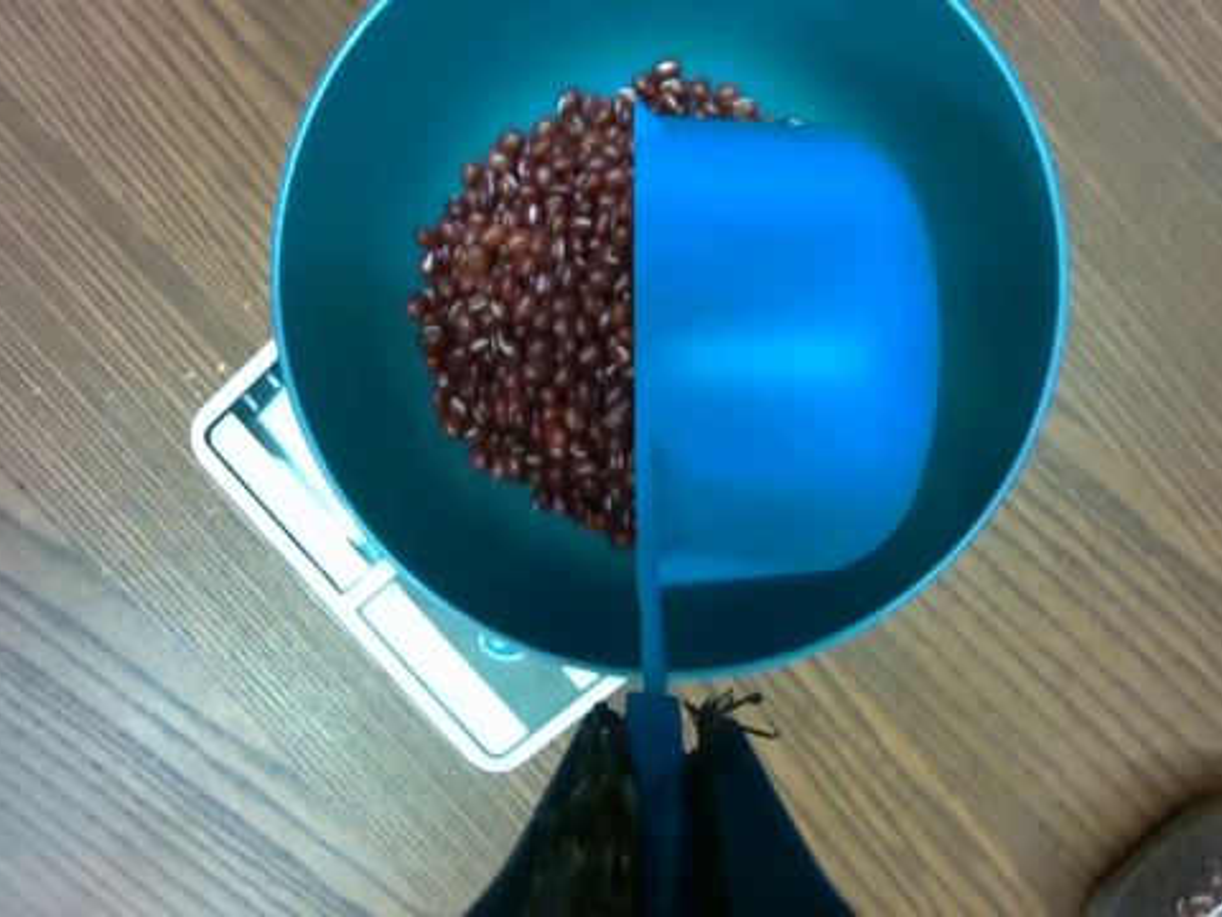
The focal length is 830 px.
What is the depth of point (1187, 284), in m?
0.276
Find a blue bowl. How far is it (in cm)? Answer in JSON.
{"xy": [899, 80], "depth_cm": 19.2}
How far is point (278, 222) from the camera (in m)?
0.169
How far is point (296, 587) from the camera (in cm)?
27.9
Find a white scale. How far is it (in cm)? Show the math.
Location: (502, 699)
Opposite edges: (213, 397), (558, 732)
Size in pixels = √((558 − 213)² + (732 − 397)²) = 481 px
True size ≈ 15.3 cm
Distance = focal length × true size / size in pixels = 830 × 15.3 / 481 = 26.4 cm
